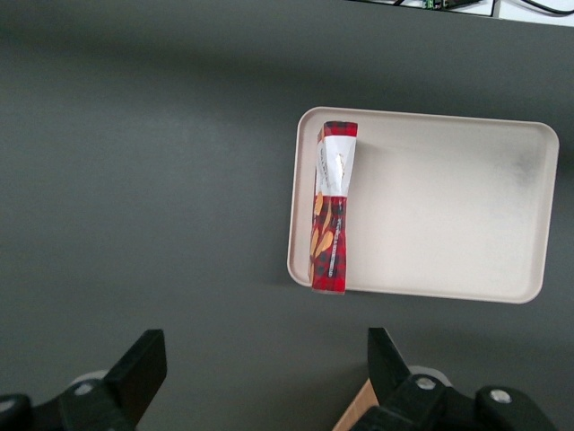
From this vantage point, how far off is the tray at (x=448, y=206) in meters? Tell me briefly. -> Estimated at 0.510 m.
Taking 1.1 m as the threshold, is the surface at (x=51, y=127) beyond it from the camera? Reply YES or NO. -> NO.
which is nearer, the surface at (x=50, y=34) or the box at (x=332, y=219)
Answer in a sentence. -> The box at (x=332, y=219) is in front.
Compute the depth of the surface at (x=263, y=230) in camera coordinates. Measure in meters. Tell me briefly. -> About 0.528 m from the camera.
How far from the box at (x=332, y=219) is the tray at (x=448, y=206) in meters? Tell me briefly. -> Approximately 0.205 m.
